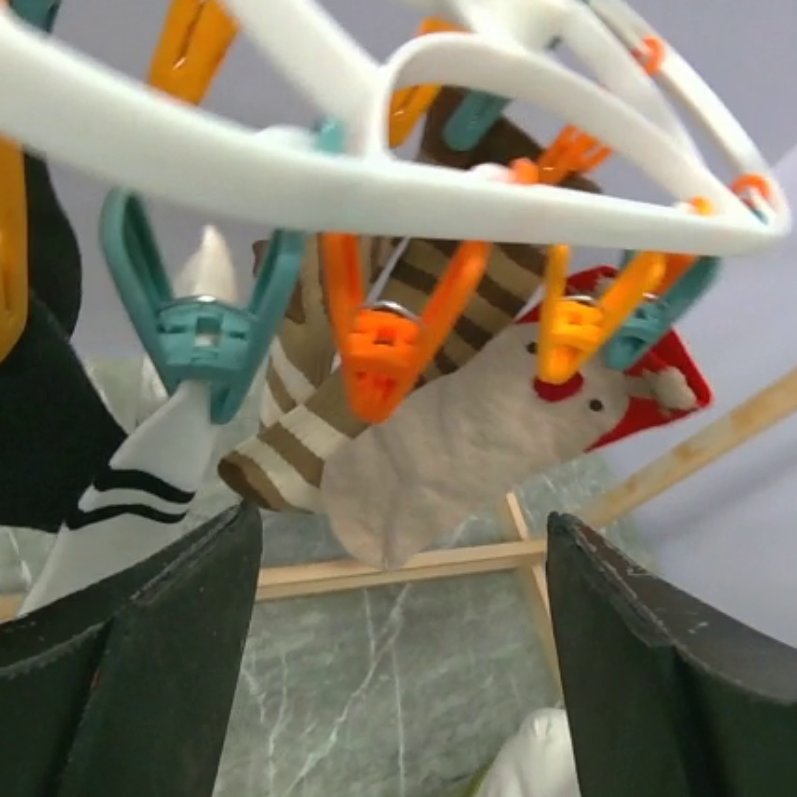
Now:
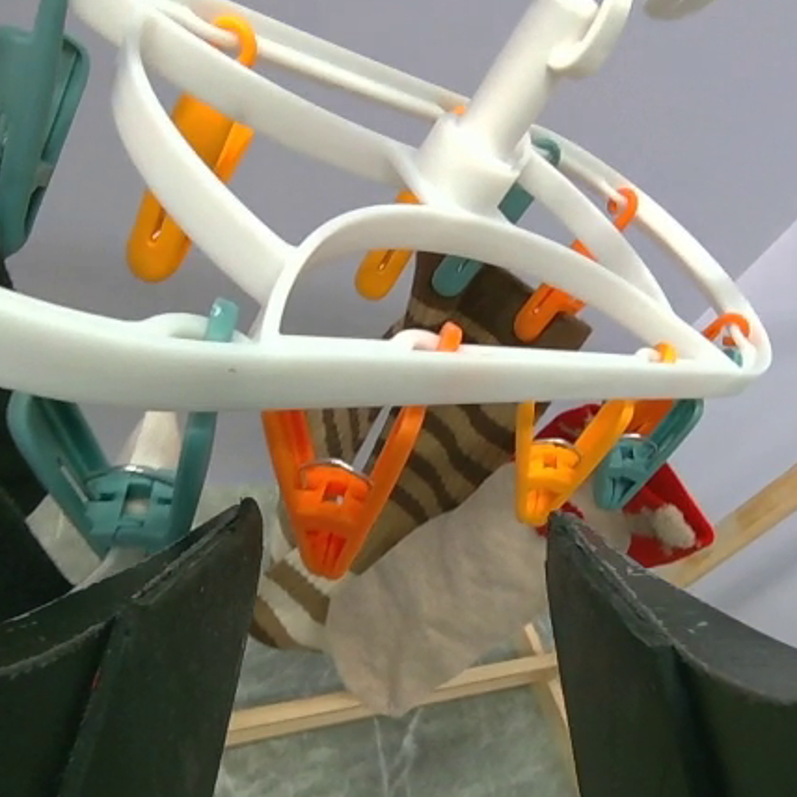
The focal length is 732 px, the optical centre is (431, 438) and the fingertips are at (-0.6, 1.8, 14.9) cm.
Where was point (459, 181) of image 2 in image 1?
[516, 12]
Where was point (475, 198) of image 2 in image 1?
[529, 32]
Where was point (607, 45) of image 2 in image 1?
out of view
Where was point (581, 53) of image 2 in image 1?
out of view
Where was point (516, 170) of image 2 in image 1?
[566, 5]
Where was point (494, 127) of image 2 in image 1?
out of view
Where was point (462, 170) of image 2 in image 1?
[521, 0]
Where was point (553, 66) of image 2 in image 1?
out of view
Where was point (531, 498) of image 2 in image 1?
[554, 355]
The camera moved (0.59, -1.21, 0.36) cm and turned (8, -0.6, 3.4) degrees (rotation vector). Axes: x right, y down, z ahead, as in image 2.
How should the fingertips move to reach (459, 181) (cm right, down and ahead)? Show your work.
Same point in image 1: (516, 12)
Lens distortion: small
Corrected for the turn = (516, 12) rotated by (-8, 0.6, -3.4) degrees = (497, 135)
Parallax in y = 135 − 181 = -46 px
Pixels from centre = 135 − 438 = -303 px
Depth = (focal length × move down − pixels from centre × move ahead) / parallax = (732 × (-1.21) − (-303) × 0.36) / (-46) = (-885.72 − (-109.08)) / (-46) = -776.64 / (-46) = 16.9 cm
Right of the camera = (x − centre x) × depth / focal length = (459 − 431) × 16.9 / 732 = 0.6 cm
Down from the camera = (y − centre y) × depth / focal length = (181 − 438) × 16.9 / 732 = -5.9 cm
From the fingertips = (right, down, depth) − fingertips = (0.6, -5.9, 16.9) − (-0.6, 1.8, 14.9) = (1.2, -7.7, 2.0) cm
Would closing now pinch that exact spot? no
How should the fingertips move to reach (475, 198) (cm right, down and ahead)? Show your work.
Same point in image 1: (529, 32)
Lens distortion: small
Corrected for the turn = (529, 32) rotated by (-8, 0.6, -3.4) degrees = (510, 151)
Parallax in y = 151 − 198 = -47 px
Pixels from centre = 151 − 438 = -287 px
Depth = (focal length × move down − pixels from centre × move ahead) / parallax = (732 × (-1.21) − (-287) × 0.36) / (-47) = (-885.72 − (-103.32)) / (-47) = -782.4 / (-47) = 16.6 cm
Right of the camera = (x − centre x) × depth / focal length = (475 − 431) × 16.6 / 732 = 1.0 cm
Down from the camera = (y − centre y) × depth / focal length = (198 − 438) × 16.6 / 732 = -5.4 cm
From the fingertips = (right, down, depth) − fingertips = (1.0, -5.4, 16.6) − (-0.6, 1.8, 14.9) = (1.6, -7.2, 1.7) cm
Would closing now pinch that exact spot? no
